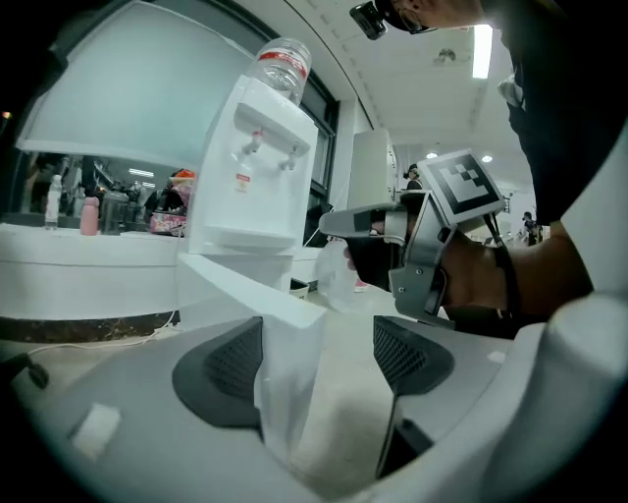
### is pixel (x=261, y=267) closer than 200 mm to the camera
no

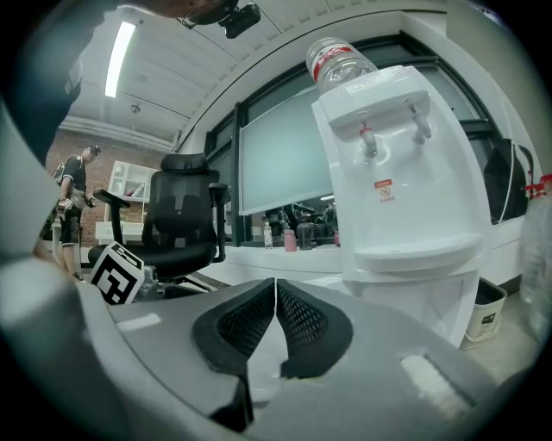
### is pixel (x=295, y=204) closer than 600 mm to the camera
no

